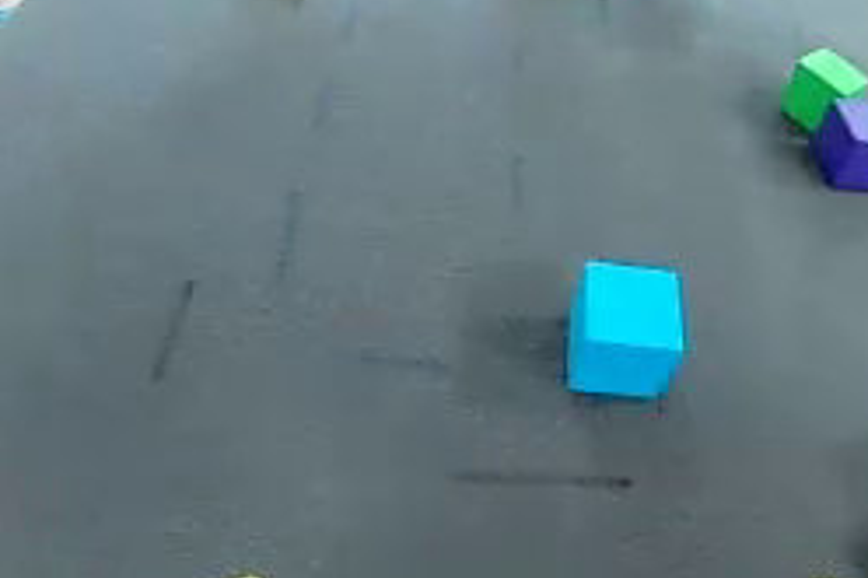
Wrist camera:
Confirm or deny: the blue cube located at <628, 317> is wider than 2 centimeters. Return a boolean. -> True
From the camera, how far is the blue cube located at <628, 317>? Answer in centimeters. -> 22.2 centimeters.
In this picture, how far from the camera is the purple cube located at <855, 148>? Answer in centimeters. -> 29.8 centimeters.
Judging from the image, how far is the blue cube located at <628, 317> from the purple cube located at <855, 148>? Answer in centimeters. -> 15.6 centimeters.
